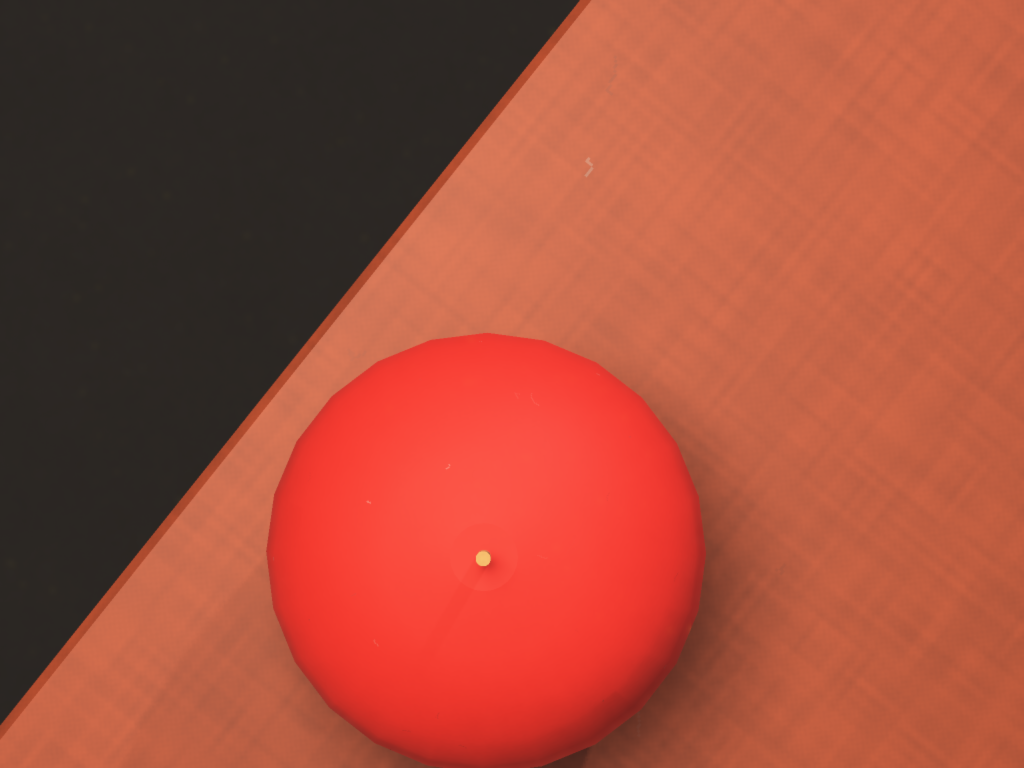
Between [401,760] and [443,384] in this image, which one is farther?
[401,760]

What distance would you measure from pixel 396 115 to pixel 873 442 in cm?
85.2

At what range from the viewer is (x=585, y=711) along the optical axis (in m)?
0.460

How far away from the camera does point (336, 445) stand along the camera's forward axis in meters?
0.462

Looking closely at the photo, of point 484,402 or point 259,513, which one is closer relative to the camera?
point 484,402

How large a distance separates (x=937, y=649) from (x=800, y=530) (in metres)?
0.036

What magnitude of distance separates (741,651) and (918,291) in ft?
0.265

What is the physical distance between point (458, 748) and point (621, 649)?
0.114 ft

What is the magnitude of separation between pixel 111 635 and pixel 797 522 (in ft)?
0.457

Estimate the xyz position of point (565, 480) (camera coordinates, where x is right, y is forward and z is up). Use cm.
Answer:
(0.9, 45.2, -1.7)

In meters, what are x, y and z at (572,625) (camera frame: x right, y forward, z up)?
(0.010, 0.451, -0.042)

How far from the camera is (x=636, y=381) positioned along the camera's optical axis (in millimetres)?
524

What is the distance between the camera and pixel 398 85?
1.352 meters

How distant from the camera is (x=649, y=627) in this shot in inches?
18.11

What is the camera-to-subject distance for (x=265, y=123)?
1351 mm

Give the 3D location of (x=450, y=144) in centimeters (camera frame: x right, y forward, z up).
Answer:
(-3.2, 135.1, 12.4)

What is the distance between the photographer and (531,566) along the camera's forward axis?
17.64 inches

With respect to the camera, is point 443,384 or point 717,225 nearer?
point 443,384

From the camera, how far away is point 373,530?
0.452 meters

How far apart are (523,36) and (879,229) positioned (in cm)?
84.4

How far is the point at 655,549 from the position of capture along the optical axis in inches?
18.06
